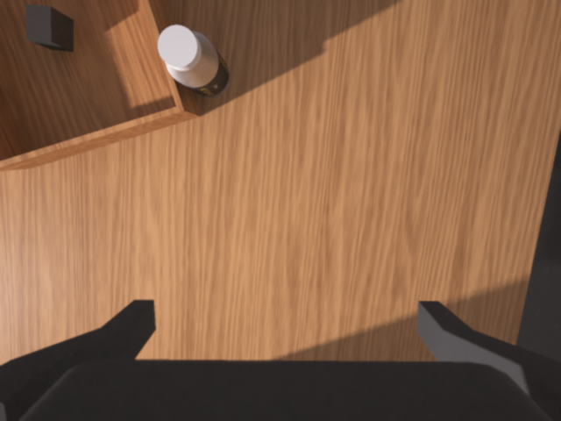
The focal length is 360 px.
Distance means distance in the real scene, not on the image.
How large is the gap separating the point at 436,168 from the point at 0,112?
475mm

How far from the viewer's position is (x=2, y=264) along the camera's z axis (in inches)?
17.11

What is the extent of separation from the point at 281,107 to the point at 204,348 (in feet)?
0.99

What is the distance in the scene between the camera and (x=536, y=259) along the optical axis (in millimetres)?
1328

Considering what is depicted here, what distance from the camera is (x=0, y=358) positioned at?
0.46 metres

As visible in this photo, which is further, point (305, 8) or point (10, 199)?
point (10, 199)

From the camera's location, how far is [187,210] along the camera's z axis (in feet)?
1.37

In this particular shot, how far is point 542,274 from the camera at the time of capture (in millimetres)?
1337

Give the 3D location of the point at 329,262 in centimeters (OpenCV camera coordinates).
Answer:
(5.7, 6.1, 42.6)

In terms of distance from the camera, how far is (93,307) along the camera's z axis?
0.44 metres

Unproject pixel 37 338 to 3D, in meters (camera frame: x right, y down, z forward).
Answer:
(-0.302, 0.158, 0.450)

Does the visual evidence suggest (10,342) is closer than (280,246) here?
No

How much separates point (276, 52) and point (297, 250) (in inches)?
8.66

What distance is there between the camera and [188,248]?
42.7 centimetres

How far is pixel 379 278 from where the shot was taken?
428mm

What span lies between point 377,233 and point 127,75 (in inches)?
12.88
